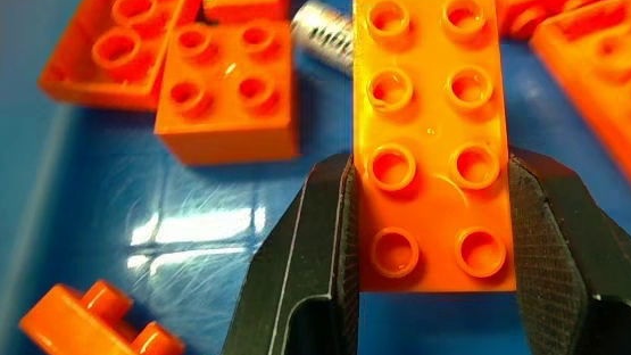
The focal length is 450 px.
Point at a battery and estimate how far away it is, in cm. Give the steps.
Position in the image: (322, 32)
Edges: (316, 57), (339, 11)
Size in the image = sqrt((339 - 316)**2 + (57 - 11)**2) = 51 px
Actual size ~ 1.4 cm
Depth = focal length * actual size / size in the image = 450 * 1.4 / 51 = 12.4 cm
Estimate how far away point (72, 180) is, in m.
0.119
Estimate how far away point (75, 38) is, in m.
0.121
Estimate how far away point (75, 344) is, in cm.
8.9
